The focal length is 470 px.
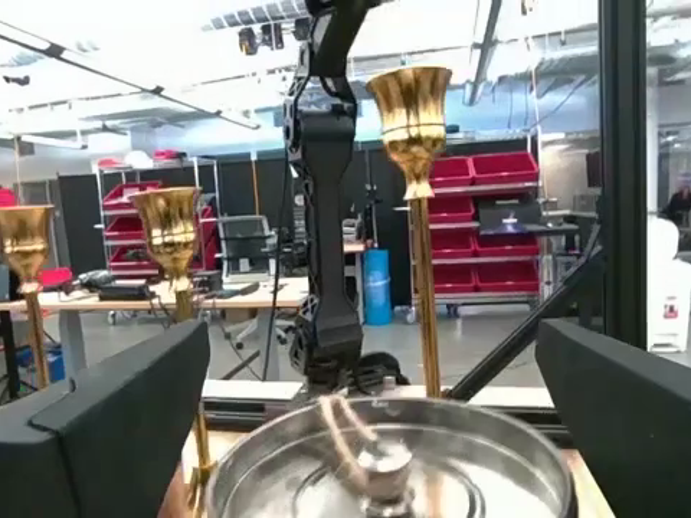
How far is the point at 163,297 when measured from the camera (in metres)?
2.13

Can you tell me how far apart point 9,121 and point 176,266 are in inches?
229.99

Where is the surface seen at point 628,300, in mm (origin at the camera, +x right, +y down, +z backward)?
(324, 47, -537)

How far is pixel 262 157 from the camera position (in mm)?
4841

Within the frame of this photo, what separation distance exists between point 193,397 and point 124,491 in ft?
0.09

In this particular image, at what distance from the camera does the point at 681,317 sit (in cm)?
329.7

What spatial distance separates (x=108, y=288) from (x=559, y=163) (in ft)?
11.54

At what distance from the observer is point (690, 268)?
328.2cm

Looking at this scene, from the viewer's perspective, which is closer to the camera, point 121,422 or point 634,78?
point 121,422

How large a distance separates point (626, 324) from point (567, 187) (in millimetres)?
3764

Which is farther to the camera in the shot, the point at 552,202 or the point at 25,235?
the point at 552,202

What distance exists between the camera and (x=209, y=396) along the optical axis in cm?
75.4

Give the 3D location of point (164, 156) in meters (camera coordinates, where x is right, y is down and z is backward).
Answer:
(-1.898, -1.079, -4.844)

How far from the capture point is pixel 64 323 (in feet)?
8.71

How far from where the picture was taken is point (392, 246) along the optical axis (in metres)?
4.55

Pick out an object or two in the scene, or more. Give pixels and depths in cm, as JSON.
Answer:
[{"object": "gold holders", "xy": [415, 107], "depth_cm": 17.7}]

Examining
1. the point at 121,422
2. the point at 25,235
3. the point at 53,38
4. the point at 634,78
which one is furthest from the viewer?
the point at 53,38

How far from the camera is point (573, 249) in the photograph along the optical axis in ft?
12.74
